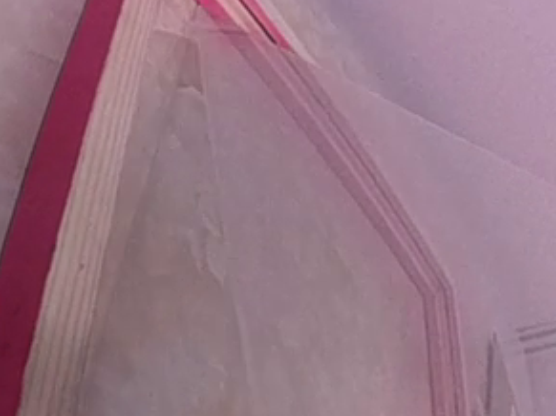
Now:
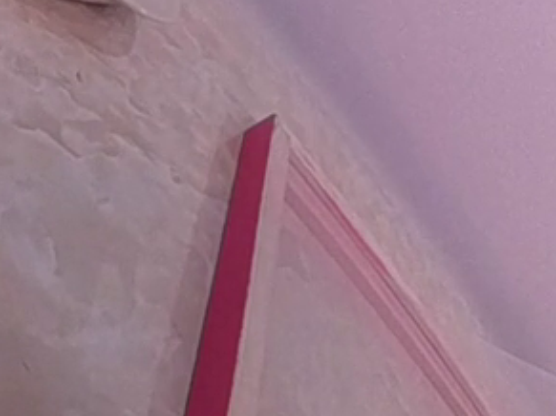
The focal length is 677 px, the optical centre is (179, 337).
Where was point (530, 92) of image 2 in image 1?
out of view
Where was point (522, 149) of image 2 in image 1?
out of view
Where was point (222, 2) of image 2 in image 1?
out of view
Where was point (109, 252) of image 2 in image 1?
out of view
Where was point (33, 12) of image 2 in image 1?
out of view
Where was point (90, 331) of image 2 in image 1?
out of view
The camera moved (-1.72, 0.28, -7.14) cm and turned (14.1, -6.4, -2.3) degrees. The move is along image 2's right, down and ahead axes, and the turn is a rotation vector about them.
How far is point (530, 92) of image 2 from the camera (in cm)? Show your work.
Match in image 1: out of view, so can't triangulate
Estimated depth ≈ 46.4 cm
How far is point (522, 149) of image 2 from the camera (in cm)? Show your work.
Match in image 1: out of view, so can't triangulate
Estimated depth ≈ 50.5 cm
